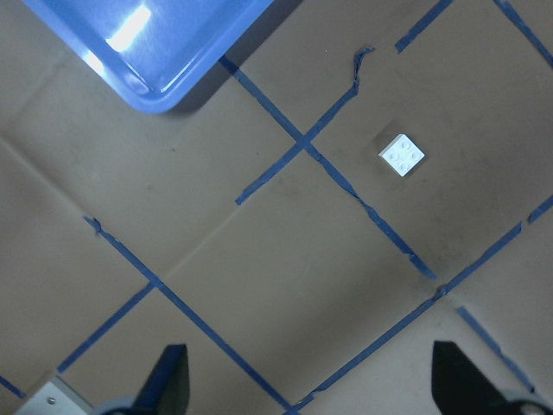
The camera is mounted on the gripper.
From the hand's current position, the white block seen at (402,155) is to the right.
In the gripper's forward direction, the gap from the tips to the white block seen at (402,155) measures 26.9 cm.
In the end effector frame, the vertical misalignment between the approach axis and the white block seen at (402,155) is 8.3 cm up.
